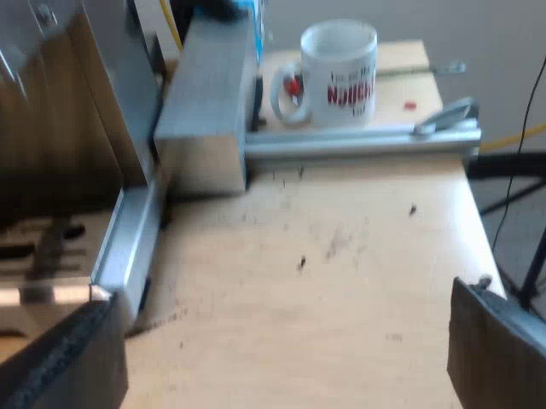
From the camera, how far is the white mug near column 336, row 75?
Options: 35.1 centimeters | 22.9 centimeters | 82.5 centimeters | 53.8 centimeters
53.8 centimeters
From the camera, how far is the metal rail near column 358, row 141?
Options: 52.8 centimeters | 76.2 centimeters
52.8 centimeters
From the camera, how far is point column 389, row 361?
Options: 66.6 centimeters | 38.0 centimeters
38.0 centimeters
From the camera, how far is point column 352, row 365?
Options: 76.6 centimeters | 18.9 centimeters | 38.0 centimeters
38.0 centimeters
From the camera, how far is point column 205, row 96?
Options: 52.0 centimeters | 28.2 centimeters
52.0 centimeters
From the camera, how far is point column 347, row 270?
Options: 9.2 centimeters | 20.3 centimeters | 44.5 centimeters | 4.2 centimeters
44.5 centimeters
